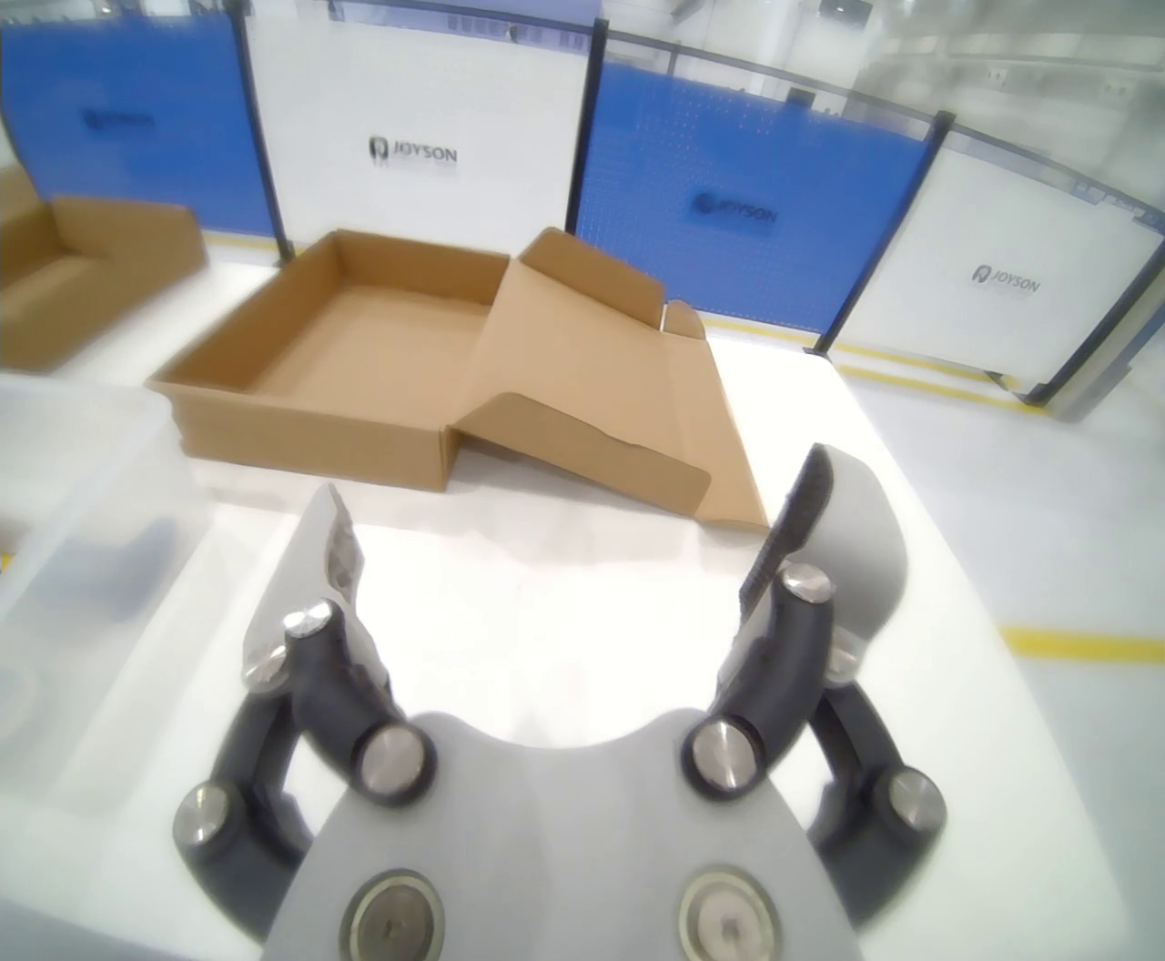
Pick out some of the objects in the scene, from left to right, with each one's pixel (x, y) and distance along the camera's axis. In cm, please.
- open brown cardboard box: [369, 358]; 44.8 cm
- white barrier panel: [450, 139]; 192.6 cm
- blue barrier panel: [742, 204]; 200.9 cm

